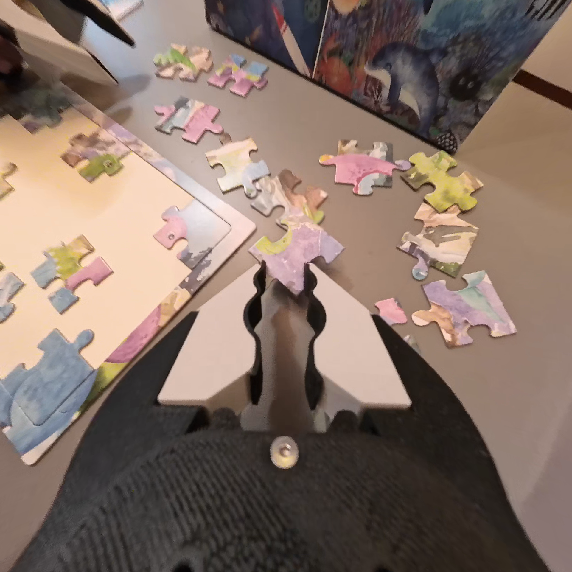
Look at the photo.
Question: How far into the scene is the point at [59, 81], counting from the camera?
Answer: ~0.254 m

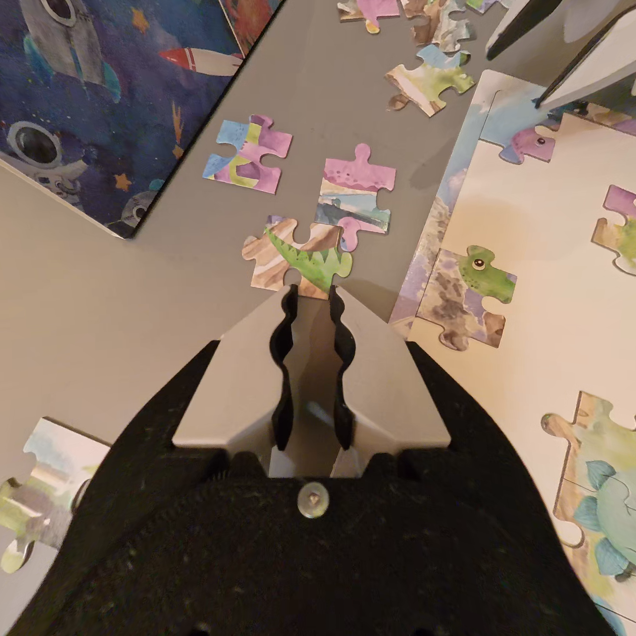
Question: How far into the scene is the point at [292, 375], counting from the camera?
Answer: ~0.144 m

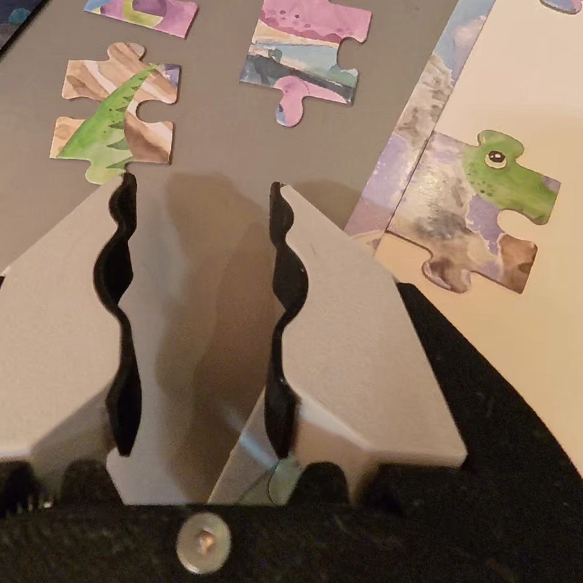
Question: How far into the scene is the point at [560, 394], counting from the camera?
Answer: ~0.166 m

